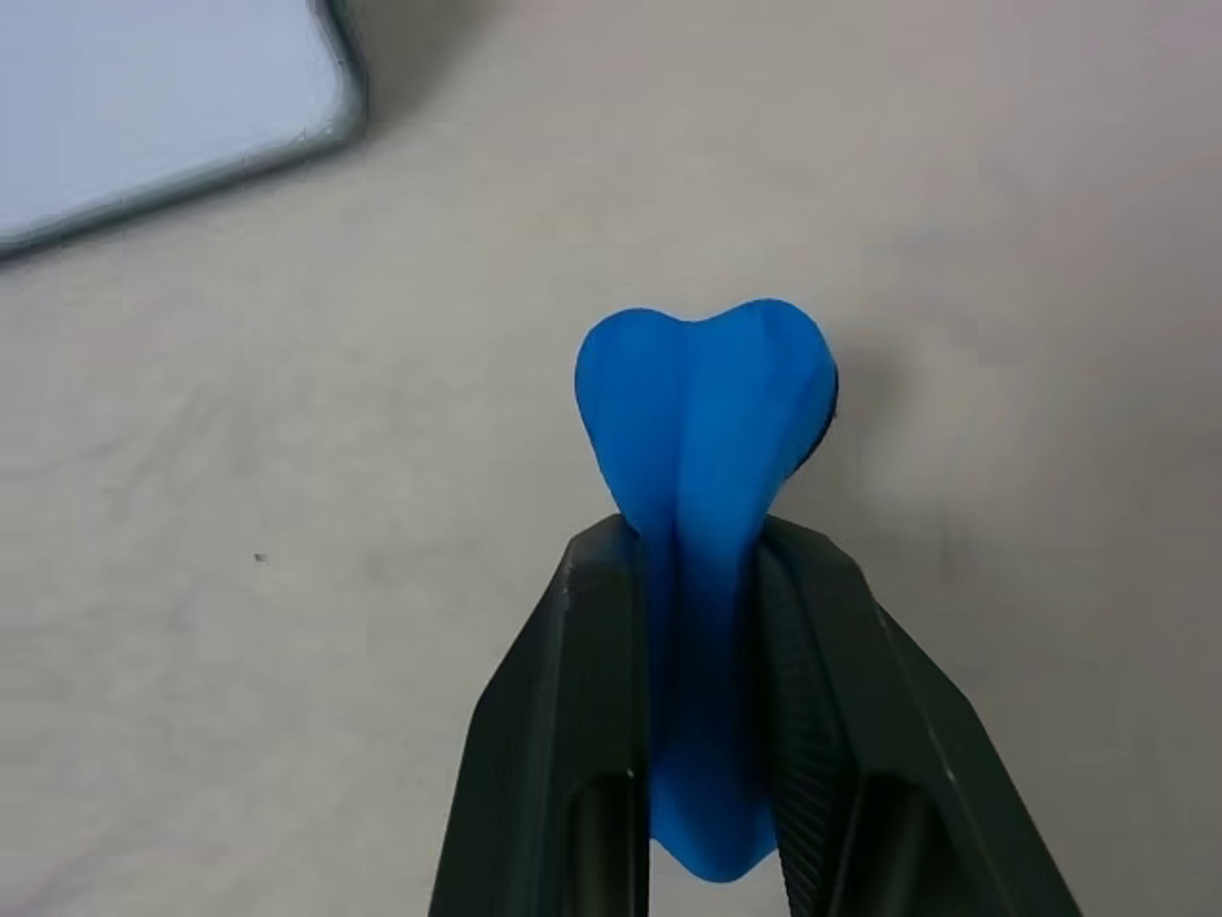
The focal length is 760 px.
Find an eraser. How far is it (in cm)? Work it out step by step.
Location: (707, 411)
Endpoints: (702, 319), (739, 876)
Size in the image = sqrt((739 - 702)^2 + (876 - 319)^2) = 558 px
Physical size: about 6.5 cm
Depth = focal length * physical size / size in the image = 760 * 6.5 / 558 = 8.9 cm
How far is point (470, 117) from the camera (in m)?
0.147
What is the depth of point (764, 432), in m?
0.089
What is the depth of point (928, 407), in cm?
12.2
